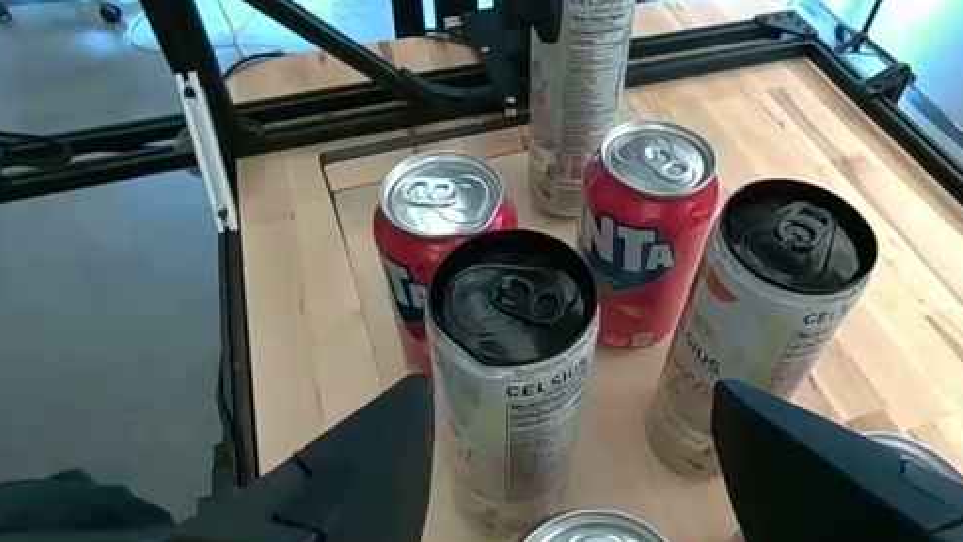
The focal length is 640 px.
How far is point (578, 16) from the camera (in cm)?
34.5
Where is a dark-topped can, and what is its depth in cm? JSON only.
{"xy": [511, 319], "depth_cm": 19.8}
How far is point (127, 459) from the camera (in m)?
1.378
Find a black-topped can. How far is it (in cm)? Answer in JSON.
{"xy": [791, 248], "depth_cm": 22.4}
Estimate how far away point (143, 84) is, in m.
2.211
